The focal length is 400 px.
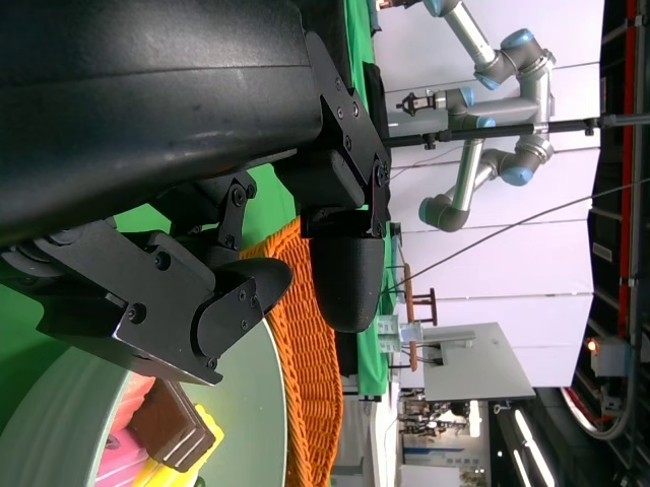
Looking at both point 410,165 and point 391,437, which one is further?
point 410,165

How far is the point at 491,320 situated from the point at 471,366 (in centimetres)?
78.1

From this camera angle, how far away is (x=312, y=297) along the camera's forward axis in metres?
0.525

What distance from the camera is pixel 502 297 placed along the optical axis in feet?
6.917

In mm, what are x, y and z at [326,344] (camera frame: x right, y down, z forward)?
(-7, 137, 543)

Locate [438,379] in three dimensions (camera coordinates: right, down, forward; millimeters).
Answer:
(391, 498, 1453)

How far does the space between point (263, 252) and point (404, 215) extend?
1852 millimetres

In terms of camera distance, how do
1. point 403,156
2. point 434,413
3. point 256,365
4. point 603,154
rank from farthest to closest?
point 434,413 > point 603,154 > point 403,156 > point 256,365

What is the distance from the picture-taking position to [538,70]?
1.560m

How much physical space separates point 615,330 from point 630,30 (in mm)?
3268

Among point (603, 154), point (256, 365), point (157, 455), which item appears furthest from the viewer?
point (603, 154)

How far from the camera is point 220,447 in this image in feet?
1.037

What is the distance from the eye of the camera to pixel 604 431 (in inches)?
189.38

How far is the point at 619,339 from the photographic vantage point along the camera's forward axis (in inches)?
176.13

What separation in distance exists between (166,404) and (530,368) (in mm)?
2513

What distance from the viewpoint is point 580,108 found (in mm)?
1807

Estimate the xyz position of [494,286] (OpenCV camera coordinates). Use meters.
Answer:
(0.862, 0.225, 2.106)

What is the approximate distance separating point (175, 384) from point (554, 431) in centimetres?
632.8

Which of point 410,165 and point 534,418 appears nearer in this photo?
point 410,165

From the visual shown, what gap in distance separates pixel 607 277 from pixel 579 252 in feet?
11.489

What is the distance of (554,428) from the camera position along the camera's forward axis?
5.211 metres

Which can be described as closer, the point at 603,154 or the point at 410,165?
the point at 410,165

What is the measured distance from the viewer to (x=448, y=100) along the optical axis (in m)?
1.460
